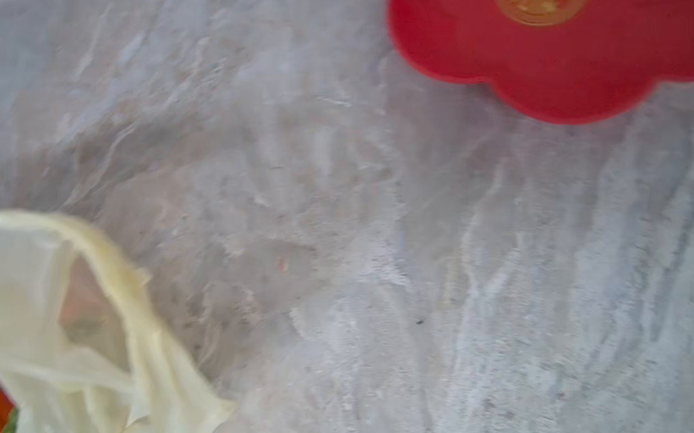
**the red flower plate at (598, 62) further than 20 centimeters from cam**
Yes.

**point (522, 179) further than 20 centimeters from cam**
Yes.

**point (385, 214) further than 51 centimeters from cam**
No.

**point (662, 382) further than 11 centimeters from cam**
Yes.

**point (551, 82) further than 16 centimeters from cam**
Yes.

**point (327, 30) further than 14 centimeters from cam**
Yes.

